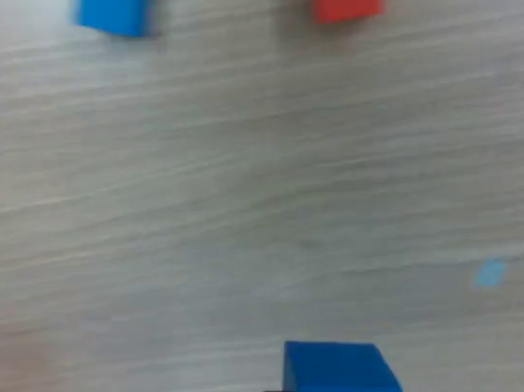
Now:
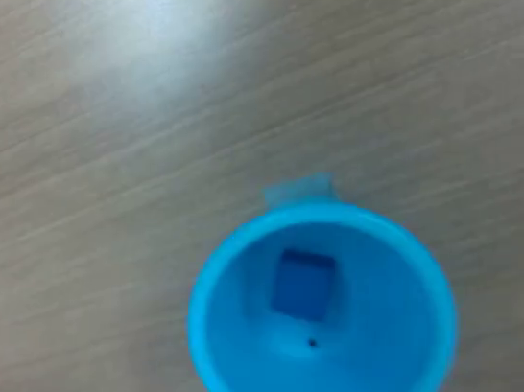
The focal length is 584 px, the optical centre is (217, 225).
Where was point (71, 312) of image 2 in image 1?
out of view
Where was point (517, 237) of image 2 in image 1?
[4, 125]
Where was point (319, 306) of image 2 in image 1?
out of view
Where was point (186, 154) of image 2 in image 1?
out of view
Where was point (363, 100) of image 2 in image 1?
out of view
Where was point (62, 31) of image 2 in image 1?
out of view
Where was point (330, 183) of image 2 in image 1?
out of view
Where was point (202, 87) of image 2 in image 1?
out of view
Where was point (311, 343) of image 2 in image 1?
out of view
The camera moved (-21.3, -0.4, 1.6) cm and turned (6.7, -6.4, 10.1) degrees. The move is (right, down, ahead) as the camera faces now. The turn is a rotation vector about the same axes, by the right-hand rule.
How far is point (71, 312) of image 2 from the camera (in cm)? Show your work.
In image 1: out of view, so can't triangulate
Estimated depth ≈ 31.7 cm
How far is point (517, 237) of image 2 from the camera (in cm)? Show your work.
In image 1: (4, 125)
Lens distortion: small
With the camera's turn undone = (4, 125) rotated by (-6.7, 6.4, -10.1) degrees = (69, 228)
Shift in x = 69 - 517 = -448 px
Pixels from centre = 69 - 217 = -148 px
Depth = (focal length · move right - pixels from centre · move ahead) / shift = (584 · (-21.3) - (-148) · 1.6) / (-448) = (-12439.2 - (-236.8)) / (-448) = -12202.4 / (-448) = 27.2 cm
